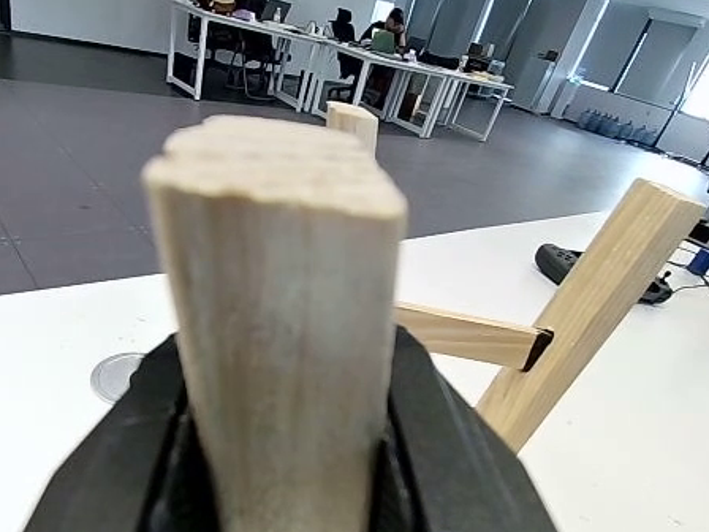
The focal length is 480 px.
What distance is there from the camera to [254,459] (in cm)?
6.0

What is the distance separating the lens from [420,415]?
0.198 ft

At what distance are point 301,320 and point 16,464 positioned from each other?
11.91 inches

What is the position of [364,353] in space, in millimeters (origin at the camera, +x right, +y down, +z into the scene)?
(1, 10, 56)

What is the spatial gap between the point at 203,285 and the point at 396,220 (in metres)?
0.022

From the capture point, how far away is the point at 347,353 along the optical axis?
0.183ft

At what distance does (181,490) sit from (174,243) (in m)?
0.030

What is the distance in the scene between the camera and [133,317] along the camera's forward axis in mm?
407

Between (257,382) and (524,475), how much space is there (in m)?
0.034

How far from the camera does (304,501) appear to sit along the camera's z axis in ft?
0.209

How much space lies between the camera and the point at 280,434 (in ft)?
0.193

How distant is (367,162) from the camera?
6.4 cm

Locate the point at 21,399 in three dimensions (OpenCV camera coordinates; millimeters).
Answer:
(-223, 89, 299)

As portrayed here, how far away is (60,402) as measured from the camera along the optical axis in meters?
0.306

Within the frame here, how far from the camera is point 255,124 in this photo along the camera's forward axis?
0.068 m

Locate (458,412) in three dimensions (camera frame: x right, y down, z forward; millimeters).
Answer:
(13, 19, 62)

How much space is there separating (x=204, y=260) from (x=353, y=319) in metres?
0.018

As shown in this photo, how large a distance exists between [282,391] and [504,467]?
0.092 feet
